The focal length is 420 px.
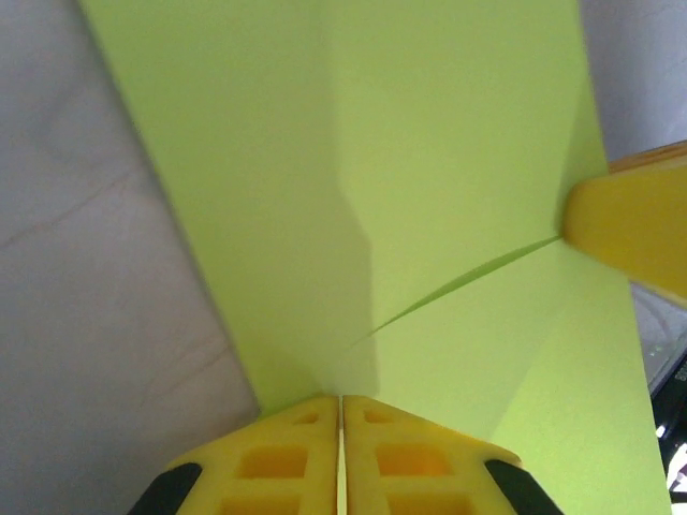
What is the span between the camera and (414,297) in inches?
3.96

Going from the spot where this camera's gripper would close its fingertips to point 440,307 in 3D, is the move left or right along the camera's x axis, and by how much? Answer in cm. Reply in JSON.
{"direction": "right", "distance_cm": 2.5}

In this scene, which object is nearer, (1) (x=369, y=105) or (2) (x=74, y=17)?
(2) (x=74, y=17)

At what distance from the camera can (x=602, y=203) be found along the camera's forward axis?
0.105 meters

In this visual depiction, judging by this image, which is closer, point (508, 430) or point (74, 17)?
point (74, 17)

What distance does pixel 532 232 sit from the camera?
0.123m

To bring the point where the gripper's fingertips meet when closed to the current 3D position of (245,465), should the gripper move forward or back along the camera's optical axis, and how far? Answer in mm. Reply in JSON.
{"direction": "back", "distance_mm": 25}

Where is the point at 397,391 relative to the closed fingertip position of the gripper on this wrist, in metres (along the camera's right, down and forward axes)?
(0.014, -0.003, 0.011)

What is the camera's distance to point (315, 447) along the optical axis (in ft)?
0.222

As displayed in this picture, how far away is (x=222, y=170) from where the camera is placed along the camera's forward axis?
0.068 m

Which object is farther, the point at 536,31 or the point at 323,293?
the point at 536,31

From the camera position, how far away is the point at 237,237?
0.238ft

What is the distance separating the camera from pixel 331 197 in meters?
0.081

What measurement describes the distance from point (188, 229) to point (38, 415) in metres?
0.035

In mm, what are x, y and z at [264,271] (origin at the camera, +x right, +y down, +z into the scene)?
(-13, 2, 77)

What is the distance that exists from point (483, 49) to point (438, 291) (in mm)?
58

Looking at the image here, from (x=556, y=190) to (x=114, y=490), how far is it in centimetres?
13.1

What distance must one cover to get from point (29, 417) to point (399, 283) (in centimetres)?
7.1

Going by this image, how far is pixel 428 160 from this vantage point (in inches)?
3.70

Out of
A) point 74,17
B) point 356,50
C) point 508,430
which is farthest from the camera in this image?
point 508,430

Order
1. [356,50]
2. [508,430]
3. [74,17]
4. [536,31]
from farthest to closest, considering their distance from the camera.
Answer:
[508,430] → [536,31] → [356,50] → [74,17]

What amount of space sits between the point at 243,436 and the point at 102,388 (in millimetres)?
24

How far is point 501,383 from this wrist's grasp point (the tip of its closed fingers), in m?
0.063

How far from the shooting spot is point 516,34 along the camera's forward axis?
4.00 inches

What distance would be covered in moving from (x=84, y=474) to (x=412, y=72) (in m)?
0.094

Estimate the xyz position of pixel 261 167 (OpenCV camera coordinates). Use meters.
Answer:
(-0.013, -0.016, 0.072)

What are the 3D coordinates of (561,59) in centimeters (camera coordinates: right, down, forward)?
(6.1, -5.5, 11.4)
